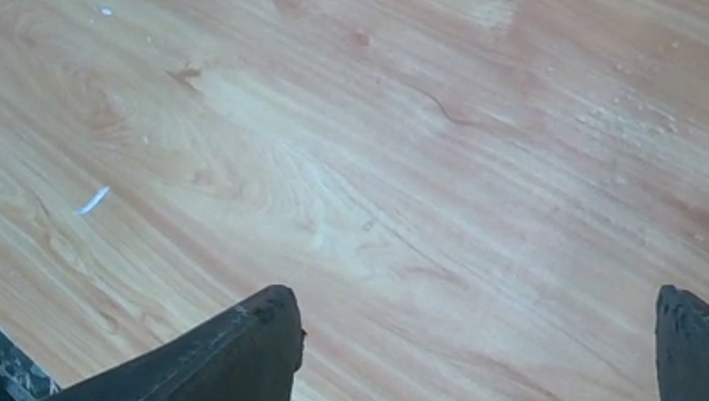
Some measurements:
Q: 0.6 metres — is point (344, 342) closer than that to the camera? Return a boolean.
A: true
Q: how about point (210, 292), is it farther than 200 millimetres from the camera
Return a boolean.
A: true
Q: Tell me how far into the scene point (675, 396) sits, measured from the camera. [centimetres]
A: around 11.6 centimetres
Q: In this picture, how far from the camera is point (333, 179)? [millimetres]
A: around 364 millimetres
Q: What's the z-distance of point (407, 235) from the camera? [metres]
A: around 0.340 metres
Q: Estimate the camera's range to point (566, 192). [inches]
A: around 11.6 inches
